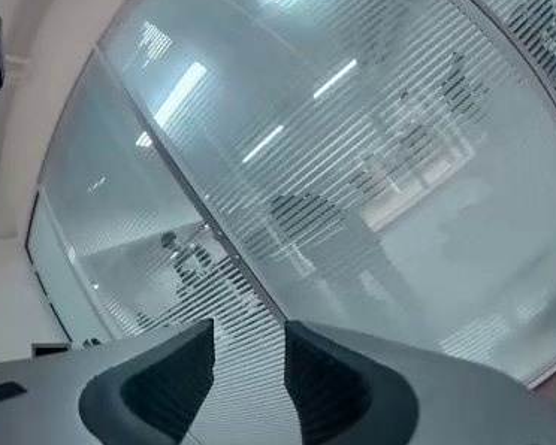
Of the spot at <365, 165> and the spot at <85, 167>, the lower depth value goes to the spot at <365, 165>.
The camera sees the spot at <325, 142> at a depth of 56.8 cm.
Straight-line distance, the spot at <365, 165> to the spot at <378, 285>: 32.0 cm.
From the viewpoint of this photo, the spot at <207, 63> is 59.1 cm away.
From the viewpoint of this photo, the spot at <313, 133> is 57.0 cm away.
